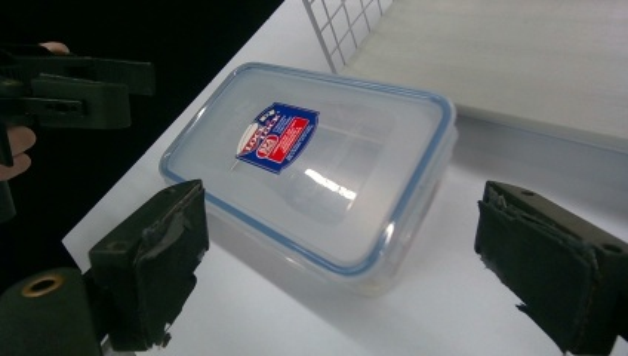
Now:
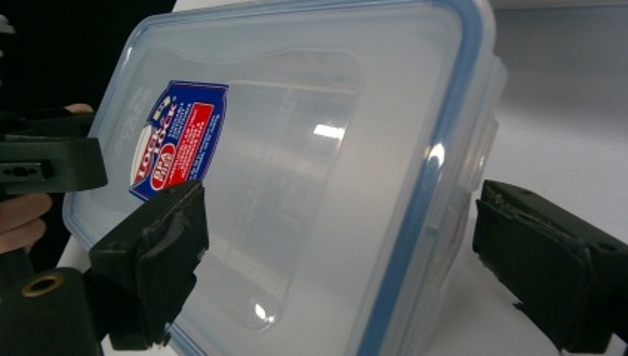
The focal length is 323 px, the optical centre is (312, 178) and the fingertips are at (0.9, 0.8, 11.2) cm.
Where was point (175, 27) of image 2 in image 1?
[275, 73]
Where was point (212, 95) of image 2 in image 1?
[308, 115]
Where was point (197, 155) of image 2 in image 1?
[296, 143]
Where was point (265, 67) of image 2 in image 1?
[343, 109]
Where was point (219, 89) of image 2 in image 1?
[313, 113]
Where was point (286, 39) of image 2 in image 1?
[356, 99]
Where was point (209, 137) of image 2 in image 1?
[305, 135]
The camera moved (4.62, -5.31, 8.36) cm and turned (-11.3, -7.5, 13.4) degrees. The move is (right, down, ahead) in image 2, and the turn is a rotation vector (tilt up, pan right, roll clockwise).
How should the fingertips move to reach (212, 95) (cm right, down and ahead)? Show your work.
In image 1: (308, 115)
Lens distortion: small
Without the rotation = (308, 115) rotated by (11.3, 7.5, -13.4) degrees = (328, 43)
Disparity in x = 328 − 212 = 116 px
Pixels from centre = 328 − 312 = 16 px
Depth = (focal length × move right − pixels from centre × move ahead) ÷ disparity = (323 × 4.62 − 16 × 8.36) ÷ 116 = (1492.26 − 133.76) ÷ 116 = 1358.5 ÷ 116 = 11.7 cm
Right of the camera = (x − centre x) × depth ÷ focal length = (212 − 312) × 11.7 ÷ 323 = -3.6 cm
Down from the camera = (y − centre y) × depth ÷ focal length = (95 − 178) × 11.7 ÷ 323 = -3.0 cm
Offset = (right, down, depth) − fingertips = (-3.6, -3.0, 11.7) − (0.9, 0.8, 11.2) = (-4.5, -3.8, 0.5) cm
Would closing now pinch that exact spot? no
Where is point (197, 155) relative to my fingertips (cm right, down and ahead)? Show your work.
In image 1: (296, 143)
Lens distortion: small
Without the rotation = (296, 143) rotated by (11.3, 7.5, -13.4) degrees = (323, 77)
Disparity in x = 323 − 197 = 126 px
Pixels from centre = 323 − 312 = 11 px
Depth = (focal length × move right − pixels from centre × move ahead) ÷ disparity = (323 × 4.62 − 11 × 8.36) ÷ 126 = (1492.26 − 91.96) ÷ 126 = 1400.3 ÷ 126 = 11.1 cm
Right of the camera = (x − centre x) × depth ÷ focal length = (197 − 312) × 11.1 ÷ 323 = -4.0 cm
Down from the camera = (y − centre y) × depth ÷ focal length = (155 − 178) × 11.1 ÷ 323 = -0.8 cm
Offset = (right, down, depth) − fingertips = (-4.0, -0.8, 11.1) − (0.9, 0.8, 11.2) = (-4.9, -1.6, -0.1) cm
Would closing now pinch that exact spot? maybe
